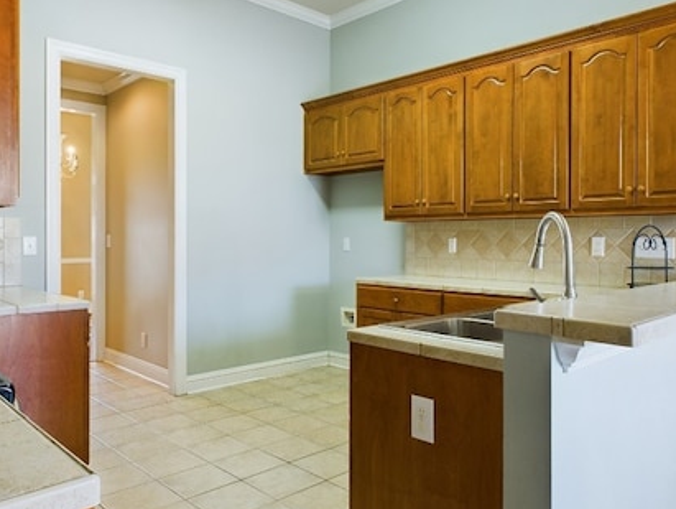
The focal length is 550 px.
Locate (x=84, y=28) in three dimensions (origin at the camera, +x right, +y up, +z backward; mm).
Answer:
(-1645, 1468, -3566)

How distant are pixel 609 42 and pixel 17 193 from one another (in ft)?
10.1

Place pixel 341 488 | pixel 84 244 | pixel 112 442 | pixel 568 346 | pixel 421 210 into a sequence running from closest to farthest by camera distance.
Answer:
pixel 568 346
pixel 341 488
pixel 112 442
pixel 421 210
pixel 84 244

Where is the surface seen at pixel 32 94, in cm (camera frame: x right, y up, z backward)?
(-186, 97, -336)

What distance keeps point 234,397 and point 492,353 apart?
307 cm

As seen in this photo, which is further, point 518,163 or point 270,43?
point 270,43

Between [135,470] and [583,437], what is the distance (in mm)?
2341

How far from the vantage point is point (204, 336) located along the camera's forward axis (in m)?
4.27

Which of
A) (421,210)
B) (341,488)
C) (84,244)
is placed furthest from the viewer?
(84,244)

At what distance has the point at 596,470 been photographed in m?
1.34

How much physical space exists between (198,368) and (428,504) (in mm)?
3038

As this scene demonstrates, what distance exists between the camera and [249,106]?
4.50 m

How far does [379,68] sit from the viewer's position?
182 inches

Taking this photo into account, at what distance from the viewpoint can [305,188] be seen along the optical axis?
16.1 ft

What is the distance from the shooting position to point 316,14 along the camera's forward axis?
16.0 ft

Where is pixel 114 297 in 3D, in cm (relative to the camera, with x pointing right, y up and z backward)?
(-217, -41, -540)

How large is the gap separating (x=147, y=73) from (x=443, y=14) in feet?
7.39

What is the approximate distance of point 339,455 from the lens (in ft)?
9.84

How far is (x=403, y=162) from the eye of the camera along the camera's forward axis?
398 centimetres

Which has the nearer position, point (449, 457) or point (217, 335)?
point (449, 457)

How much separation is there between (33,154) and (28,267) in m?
0.69

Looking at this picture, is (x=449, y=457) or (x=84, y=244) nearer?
(x=449, y=457)

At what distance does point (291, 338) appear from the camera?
484cm
